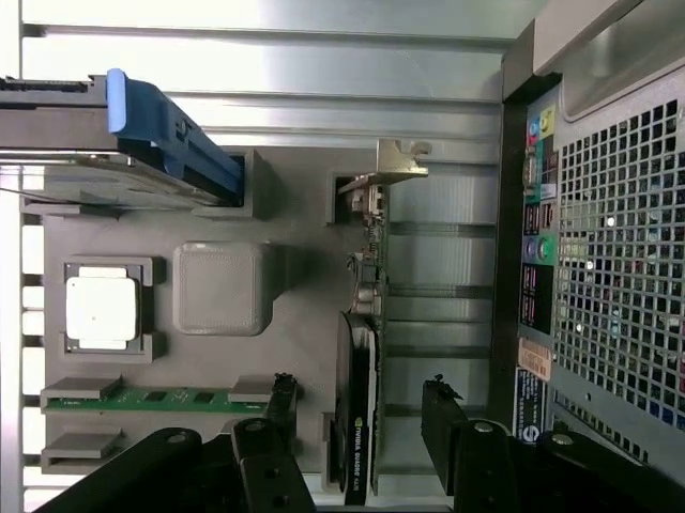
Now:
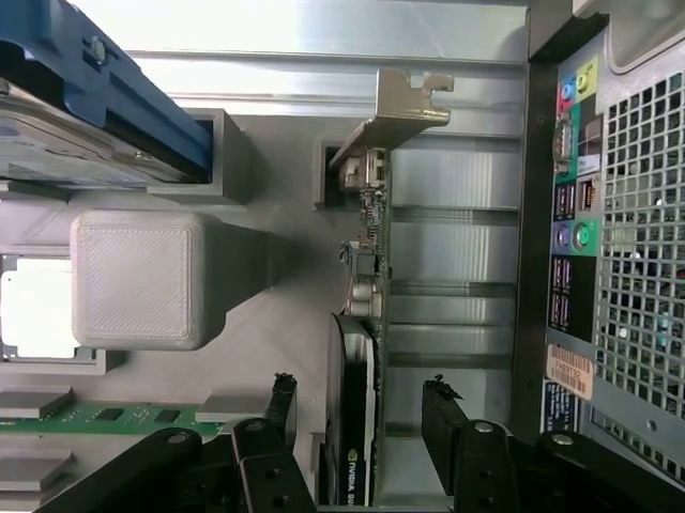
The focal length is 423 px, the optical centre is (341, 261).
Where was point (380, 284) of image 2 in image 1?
[380, 289]
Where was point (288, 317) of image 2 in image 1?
[303, 315]
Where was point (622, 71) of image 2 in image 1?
[571, 119]
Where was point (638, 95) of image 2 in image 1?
[581, 141]
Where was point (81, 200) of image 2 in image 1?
[130, 217]
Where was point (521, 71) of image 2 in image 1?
[498, 108]
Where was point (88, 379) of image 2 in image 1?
[136, 368]
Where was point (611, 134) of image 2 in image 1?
[564, 168]
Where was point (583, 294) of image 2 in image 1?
[544, 296]
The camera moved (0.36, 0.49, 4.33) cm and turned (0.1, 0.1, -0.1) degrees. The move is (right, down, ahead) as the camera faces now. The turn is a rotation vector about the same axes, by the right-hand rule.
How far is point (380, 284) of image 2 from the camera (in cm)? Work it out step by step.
Match in image 1: (380, 289)
Lens distortion: small
Corrected for the turn = (380, 289) rotated by (-0.1, -0.1, 0.1) degrees = (379, 290)
Disparity in y = 290 - 284 = 6 px, too small to triangulate
Estimated depth ~ 14.8 cm
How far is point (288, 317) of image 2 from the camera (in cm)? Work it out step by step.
Match in image 1: (303, 315)
Lens distortion: small
Corrected for the turn = (303, 315) rotated by (-0.1, -0.1, 0.1) degrees = (302, 316)
Disparity in x = 302 - 288 = 14 px
Pixels from centre = 302 - 341 = -39 px
Depth = (focal length * move right - pixels from centre * move ahead) / disparity = (423 * 0.36 - (-39) * 4.33) / 14 = (152.28 - (-168.87)) / 14 = 321.15 / 14 = 22.9 cm
